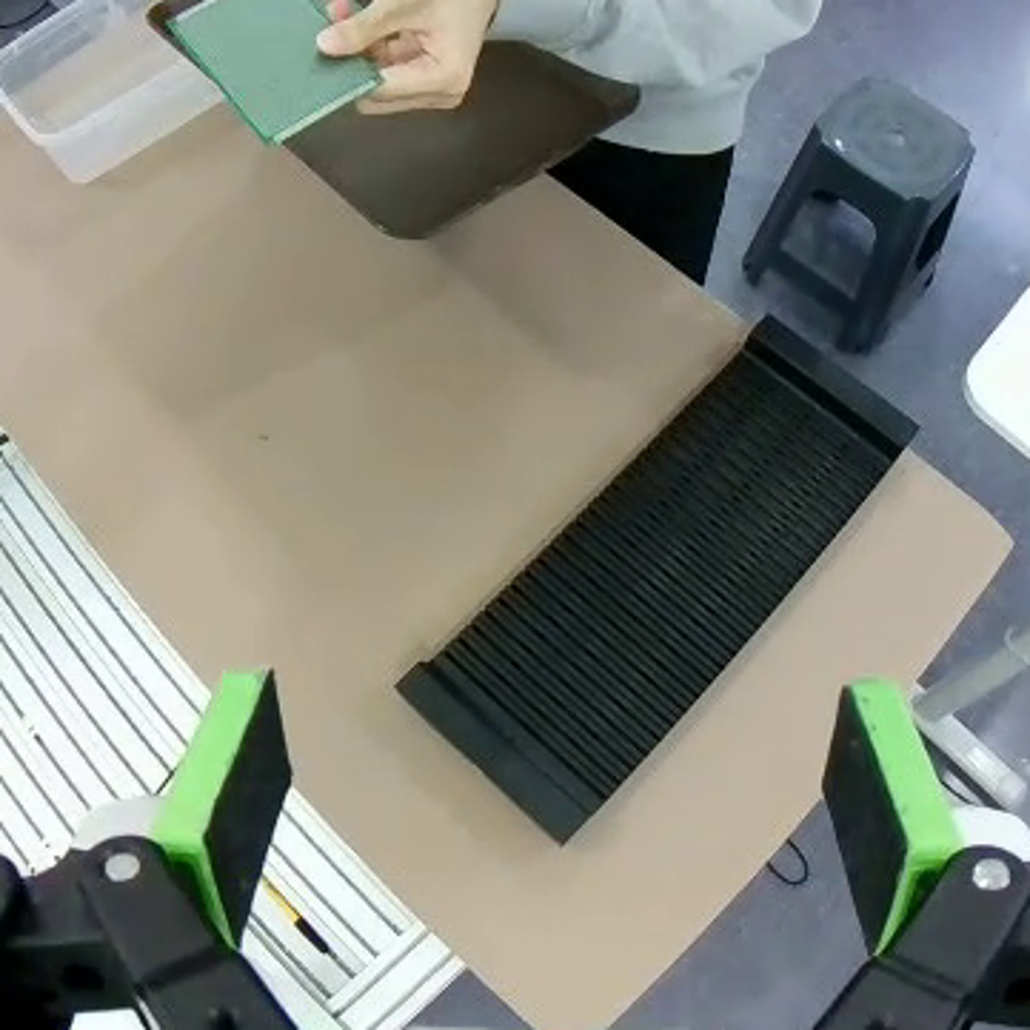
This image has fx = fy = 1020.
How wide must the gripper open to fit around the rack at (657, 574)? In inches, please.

7.0 inches.

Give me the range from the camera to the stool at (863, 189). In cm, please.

174.3 centimeters.

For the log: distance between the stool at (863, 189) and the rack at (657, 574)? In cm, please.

115.8 centimeters.

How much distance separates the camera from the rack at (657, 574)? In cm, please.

83.8 centimeters.

